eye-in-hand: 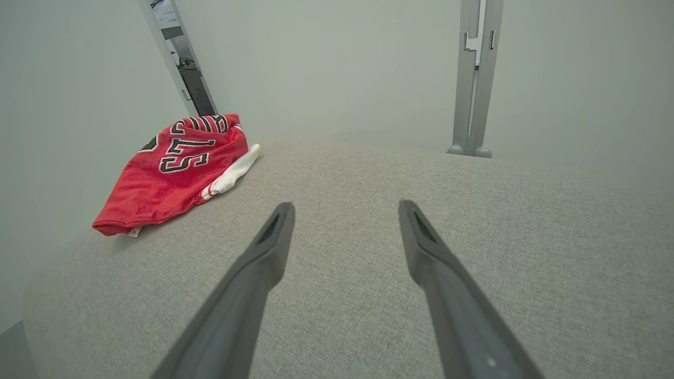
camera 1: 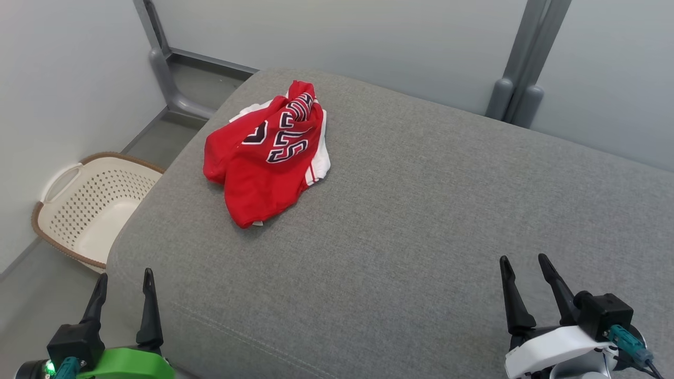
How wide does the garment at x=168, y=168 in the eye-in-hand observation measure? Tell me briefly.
The garment at x=168, y=168 in the eye-in-hand observation has a width of 114 mm.
